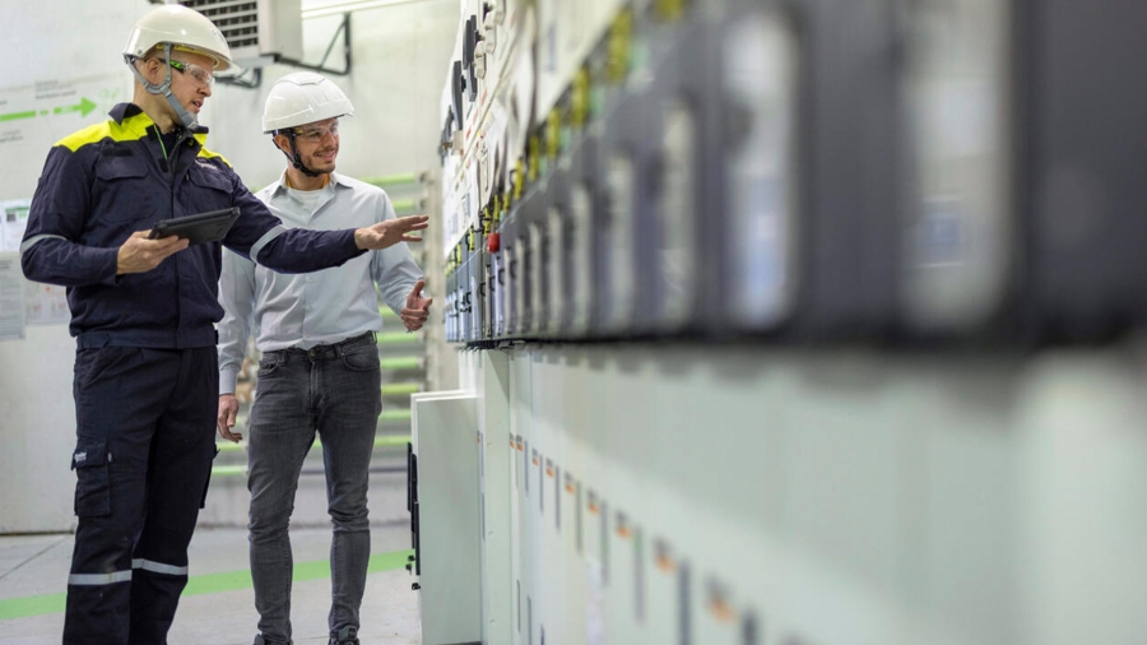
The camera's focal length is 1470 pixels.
How much distance separates the camera from the white hard hat located at (x=303, y=102)? Answer in a sentence.
Answer:
The white hard hat located at (x=303, y=102) sits about 4.59 metres away.
For this image, determine the depth of the white collared shirt located at (x=311, y=291). Tell me briefly.
Answer:
About 4.51 metres from the camera.
Checking: how far is the spot at pixel (x=910, y=449) from the white hard hat located at (x=303, y=102)? Answer in a sentence.
Answer:
The distance is about 3.04 metres.
Give me the range from the camera to the dark navy work jacket located at (x=130, y=203). Tell me briefly.
Answer:
Roughly 3.89 metres from the viewpoint.
